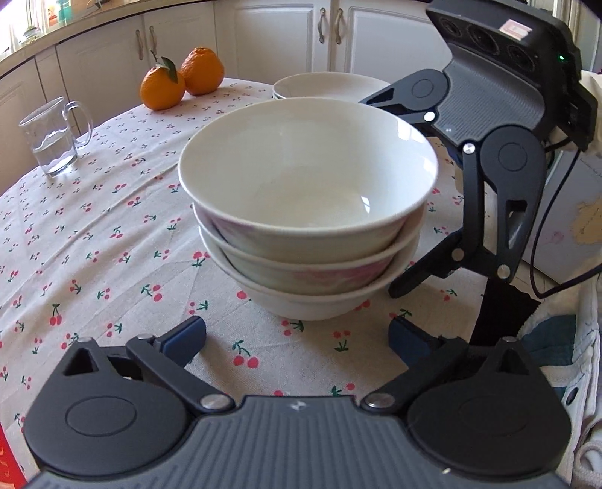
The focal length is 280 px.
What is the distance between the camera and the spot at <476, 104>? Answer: about 13.1 cm
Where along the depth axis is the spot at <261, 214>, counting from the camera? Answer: about 16.0 cm
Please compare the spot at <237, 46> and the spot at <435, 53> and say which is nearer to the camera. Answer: the spot at <435, 53>
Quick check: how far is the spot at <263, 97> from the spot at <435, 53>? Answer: about 63.9 cm
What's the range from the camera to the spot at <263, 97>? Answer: about 40.5 cm
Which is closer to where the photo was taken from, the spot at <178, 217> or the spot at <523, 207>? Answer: the spot at <523, 207>
